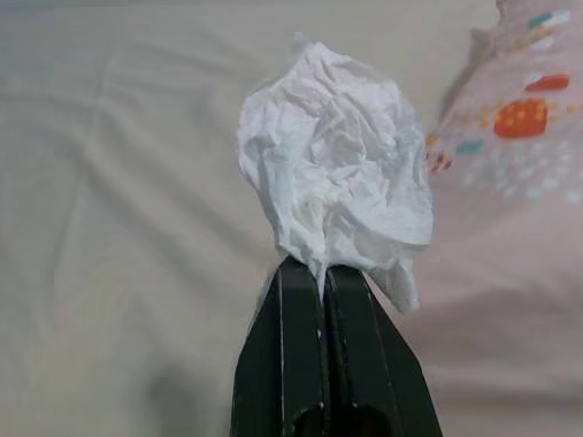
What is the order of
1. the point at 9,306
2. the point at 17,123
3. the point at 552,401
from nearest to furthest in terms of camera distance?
the point at 552,401, the point at 9,306, the point at 17,123

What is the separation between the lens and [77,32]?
761mm

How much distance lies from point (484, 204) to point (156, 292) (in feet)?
0.777

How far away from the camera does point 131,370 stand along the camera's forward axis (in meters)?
0.302

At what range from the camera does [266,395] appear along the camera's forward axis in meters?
0.067

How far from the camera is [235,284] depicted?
0.350 m

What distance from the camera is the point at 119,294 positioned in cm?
34.6

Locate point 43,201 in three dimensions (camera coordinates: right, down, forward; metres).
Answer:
(-0.235, -0.015, 0.431)

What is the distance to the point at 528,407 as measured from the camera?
187mm

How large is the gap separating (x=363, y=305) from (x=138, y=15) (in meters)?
0.849

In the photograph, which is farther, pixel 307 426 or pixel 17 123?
pixel 17 123

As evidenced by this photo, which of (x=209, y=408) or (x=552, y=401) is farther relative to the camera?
(x=209, y=408)

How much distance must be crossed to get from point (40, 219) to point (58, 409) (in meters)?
0.193

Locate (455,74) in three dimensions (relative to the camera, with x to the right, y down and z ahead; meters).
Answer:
(0.204, -0.179, 0.580)

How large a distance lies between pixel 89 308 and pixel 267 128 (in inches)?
10.88

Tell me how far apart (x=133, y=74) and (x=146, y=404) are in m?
0.464

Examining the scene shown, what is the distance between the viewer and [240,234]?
38.5 centimetres

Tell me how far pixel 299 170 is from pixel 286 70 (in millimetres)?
31

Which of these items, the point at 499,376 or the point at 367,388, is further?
the point at 499,376

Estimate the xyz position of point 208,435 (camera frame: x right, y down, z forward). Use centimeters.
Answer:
(-4.8, 12.5, 27.1)

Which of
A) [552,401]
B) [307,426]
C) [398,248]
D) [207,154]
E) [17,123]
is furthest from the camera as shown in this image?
[17,123]

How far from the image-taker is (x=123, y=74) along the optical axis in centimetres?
61.4

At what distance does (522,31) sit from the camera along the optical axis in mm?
406
